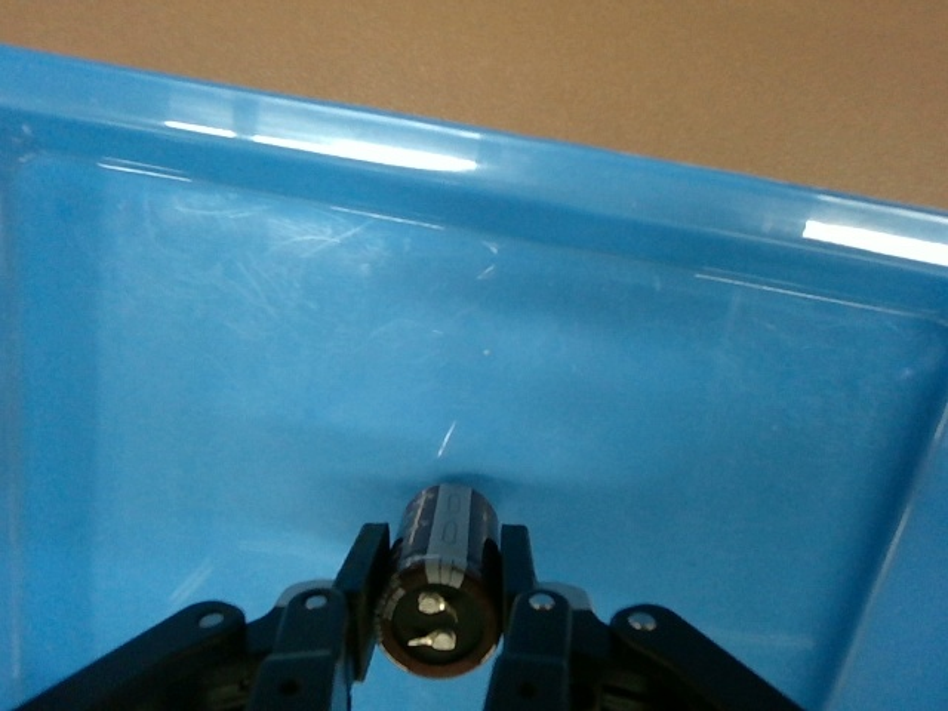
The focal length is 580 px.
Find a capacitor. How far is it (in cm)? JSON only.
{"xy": [439, 606], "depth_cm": 12.8}
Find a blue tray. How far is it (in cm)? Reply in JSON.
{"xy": [288, 311], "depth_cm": 17.3}
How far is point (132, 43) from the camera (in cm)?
15.9
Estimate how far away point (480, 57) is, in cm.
15.4
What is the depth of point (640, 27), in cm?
15.0
